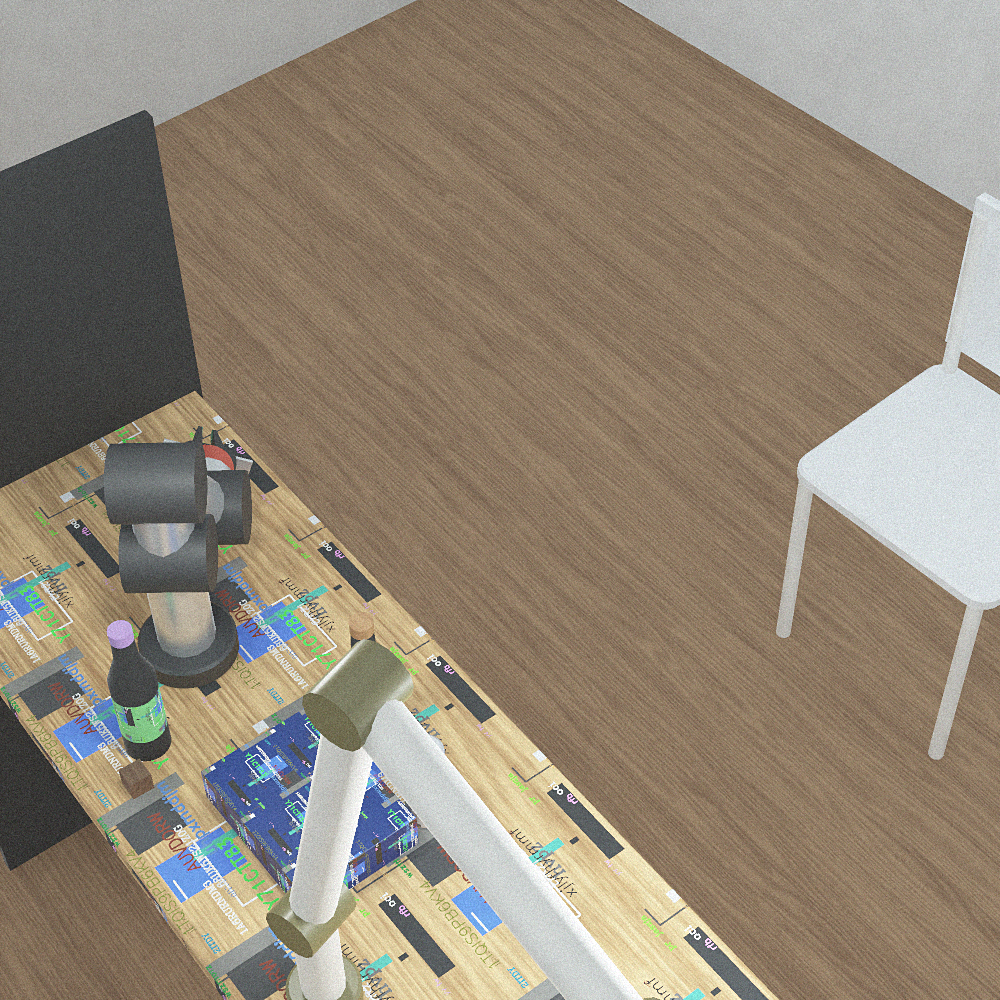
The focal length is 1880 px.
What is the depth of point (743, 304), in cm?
429.0
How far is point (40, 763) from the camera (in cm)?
317.5
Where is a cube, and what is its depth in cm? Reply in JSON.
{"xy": [136, 778], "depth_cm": 235.6}
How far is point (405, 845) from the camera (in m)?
2.302
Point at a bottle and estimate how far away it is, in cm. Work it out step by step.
Position in the image: (136, 697)
Opposite edges: (111, 696), (158, 684)
Span in the image = sqrt((158 - 111)^2 + (696 - 684)^2) = 49 px
Real span ≈ 5.9 cm
Depth = focal length * real span / span in the image = 1880 * 5.9 / 49 = 226.4 cm
